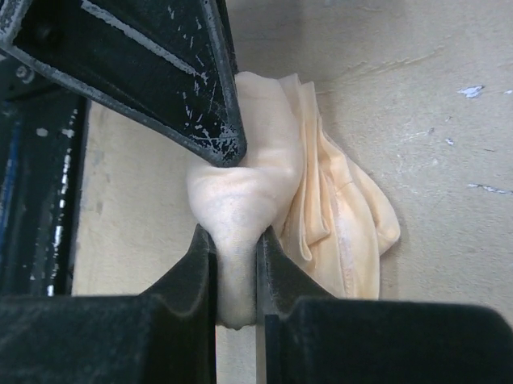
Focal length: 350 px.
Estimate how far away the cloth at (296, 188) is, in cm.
14.9
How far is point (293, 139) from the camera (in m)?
0.142
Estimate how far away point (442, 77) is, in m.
0.149
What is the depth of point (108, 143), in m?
0.234
